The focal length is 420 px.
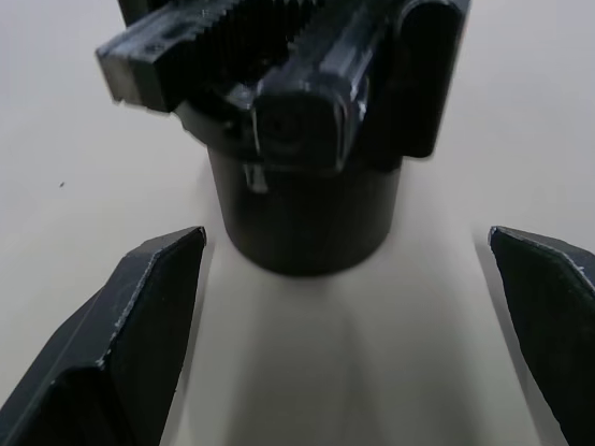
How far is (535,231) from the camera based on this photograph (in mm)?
112

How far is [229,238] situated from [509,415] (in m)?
0.078

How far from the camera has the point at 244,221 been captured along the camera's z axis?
0.324 ft

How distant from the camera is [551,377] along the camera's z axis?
0.073m

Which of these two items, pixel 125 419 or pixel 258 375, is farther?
pixel 258 375

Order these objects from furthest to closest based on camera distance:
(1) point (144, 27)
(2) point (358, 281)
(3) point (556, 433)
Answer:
1. (2) point (358, 281)
2. (3) point (556, 433)
3. (1) point (144, 27)

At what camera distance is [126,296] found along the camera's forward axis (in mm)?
67

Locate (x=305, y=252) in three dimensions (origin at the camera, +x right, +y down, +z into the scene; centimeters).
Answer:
(0.2, 0.7, 10.0)

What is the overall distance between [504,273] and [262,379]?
0.199 ft

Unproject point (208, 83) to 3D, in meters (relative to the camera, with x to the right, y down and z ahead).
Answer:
(-0.014, -0.021, 0.064)

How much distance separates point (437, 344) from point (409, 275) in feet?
0.061

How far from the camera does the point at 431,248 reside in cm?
11.0

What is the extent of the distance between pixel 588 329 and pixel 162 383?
2.77 inches

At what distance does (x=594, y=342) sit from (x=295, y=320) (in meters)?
0.060

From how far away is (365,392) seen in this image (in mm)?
89

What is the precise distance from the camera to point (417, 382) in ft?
0.293

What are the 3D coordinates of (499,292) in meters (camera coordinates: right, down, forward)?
(0.050, 0.017, 0.102)

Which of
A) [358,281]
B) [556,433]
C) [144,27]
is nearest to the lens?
[144,27]

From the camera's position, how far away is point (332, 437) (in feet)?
0.274

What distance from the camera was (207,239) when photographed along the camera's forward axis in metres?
0.116

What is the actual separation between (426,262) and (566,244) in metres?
0.036

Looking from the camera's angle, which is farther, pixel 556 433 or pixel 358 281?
pixel 358 281

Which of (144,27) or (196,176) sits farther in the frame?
(196,176)
